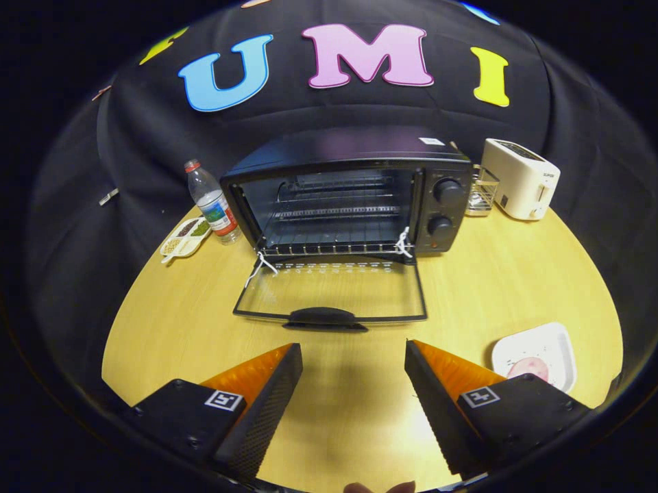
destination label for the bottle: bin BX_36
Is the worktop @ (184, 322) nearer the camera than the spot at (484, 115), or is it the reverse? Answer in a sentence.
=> The closer one is the worktop @ (184, 322).
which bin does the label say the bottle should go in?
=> bin BX_36
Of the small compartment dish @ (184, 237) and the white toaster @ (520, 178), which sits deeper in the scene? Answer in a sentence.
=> The small compartment dish is the more distant one.
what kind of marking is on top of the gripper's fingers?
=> each one has a small square black and white tag, like a printed marker code.
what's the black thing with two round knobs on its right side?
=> it's a toaster oven.
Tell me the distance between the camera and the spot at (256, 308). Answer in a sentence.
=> I'd say 13.3 inches.
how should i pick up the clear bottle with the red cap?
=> grip it gently around the middle and keep it upright so you don't squash or tip it.
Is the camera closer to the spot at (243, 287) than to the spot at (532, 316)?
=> No
